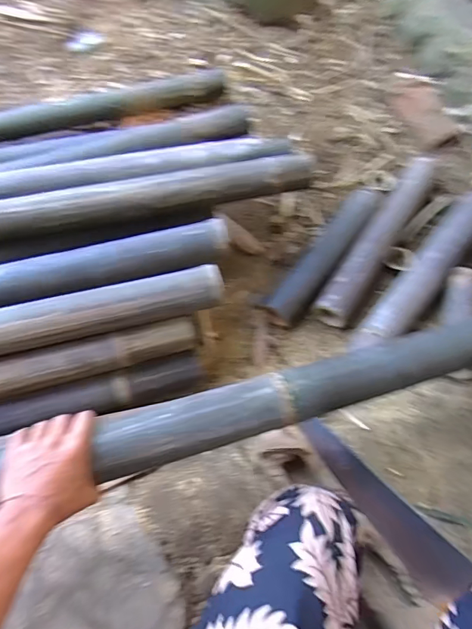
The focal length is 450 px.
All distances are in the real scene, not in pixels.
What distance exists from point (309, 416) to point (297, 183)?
18.57 inches

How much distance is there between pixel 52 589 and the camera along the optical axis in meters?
0.671

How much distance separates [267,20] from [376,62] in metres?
0.346

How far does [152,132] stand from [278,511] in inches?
34.17

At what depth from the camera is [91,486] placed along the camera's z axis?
0.506m

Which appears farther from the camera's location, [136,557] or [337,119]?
[337,119]

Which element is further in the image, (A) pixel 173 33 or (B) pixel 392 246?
(A) pixel 173 33

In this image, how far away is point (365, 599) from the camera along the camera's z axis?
0.631 meters

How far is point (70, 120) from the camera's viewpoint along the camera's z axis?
118.3 centimetres

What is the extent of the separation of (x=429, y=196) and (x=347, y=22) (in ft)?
2.088

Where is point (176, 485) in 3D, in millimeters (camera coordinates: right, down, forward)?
(-101, 288, 746)

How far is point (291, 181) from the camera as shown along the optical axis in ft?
2.799

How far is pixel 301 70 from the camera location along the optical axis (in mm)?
1243

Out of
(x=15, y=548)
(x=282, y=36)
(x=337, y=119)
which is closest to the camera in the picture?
(x=15, y=548)

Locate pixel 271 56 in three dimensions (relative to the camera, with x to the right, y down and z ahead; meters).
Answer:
(0.099, -0.718, 1.257)

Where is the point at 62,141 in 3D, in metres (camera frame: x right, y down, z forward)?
(-0.407, -0.405, 1.060)

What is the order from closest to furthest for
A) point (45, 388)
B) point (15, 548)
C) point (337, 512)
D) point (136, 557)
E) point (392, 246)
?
point (15, 548) < point (337, 512) < point (136, 557) < point (45, 388) < point (392, 246)

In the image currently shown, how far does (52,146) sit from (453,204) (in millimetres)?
930

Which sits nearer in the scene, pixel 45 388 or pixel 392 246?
pixel 45 388

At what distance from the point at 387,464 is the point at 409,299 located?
34.3 centimetres

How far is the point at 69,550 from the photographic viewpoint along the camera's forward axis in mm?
693

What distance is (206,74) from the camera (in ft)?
3.974

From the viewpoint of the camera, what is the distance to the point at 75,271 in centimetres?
76.8
